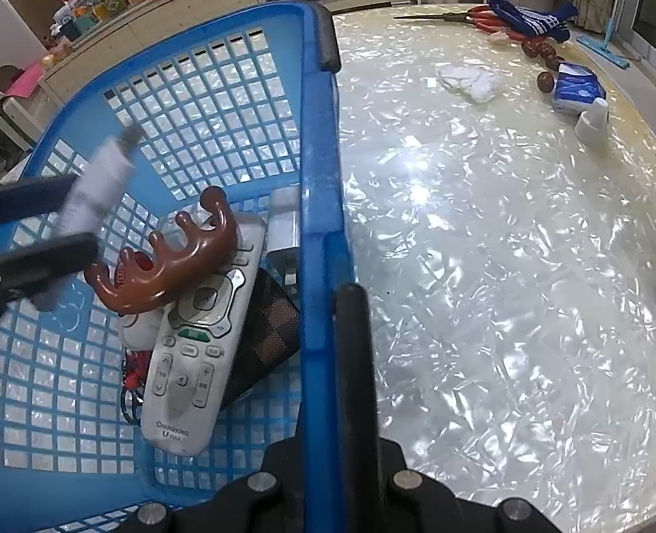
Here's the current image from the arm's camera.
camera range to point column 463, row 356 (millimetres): 184
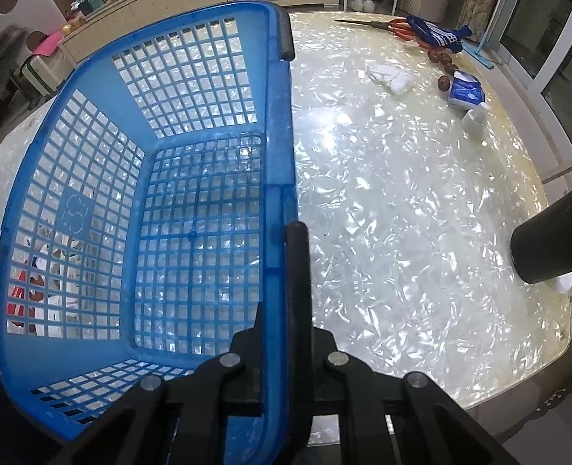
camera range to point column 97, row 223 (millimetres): 168
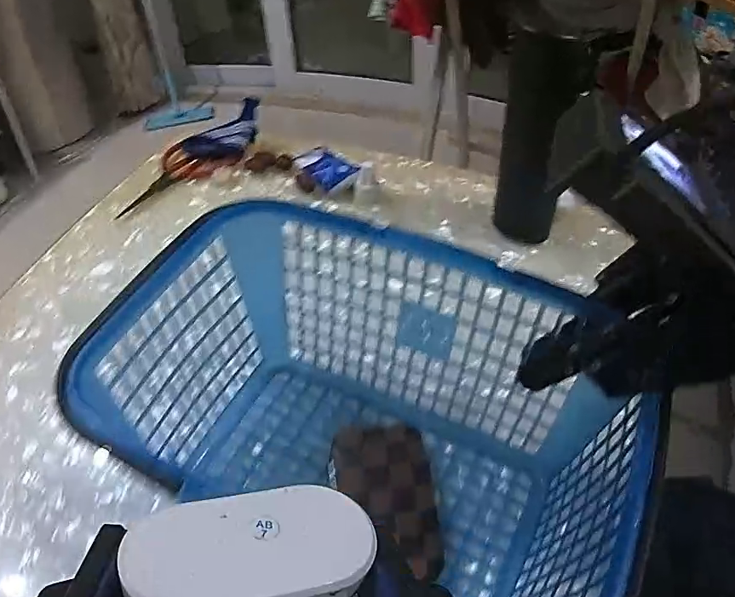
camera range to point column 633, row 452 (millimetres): 221
